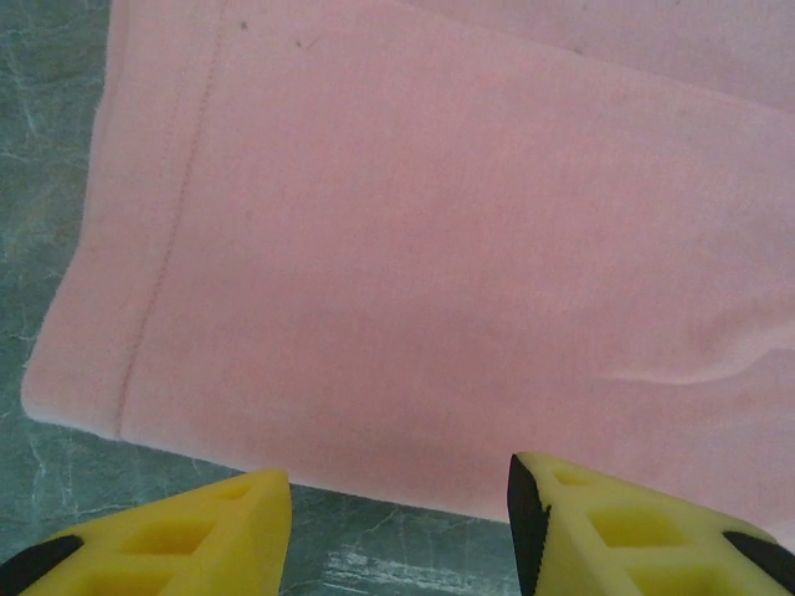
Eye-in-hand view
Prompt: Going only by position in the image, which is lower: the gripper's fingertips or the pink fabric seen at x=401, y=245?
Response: the gripper's fingertips

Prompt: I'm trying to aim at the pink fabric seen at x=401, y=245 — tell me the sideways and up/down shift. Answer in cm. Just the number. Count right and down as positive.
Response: (0.1, -2.6)

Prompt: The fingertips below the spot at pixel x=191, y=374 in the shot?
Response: yes

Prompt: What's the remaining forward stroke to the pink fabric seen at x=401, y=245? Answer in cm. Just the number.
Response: 5.9

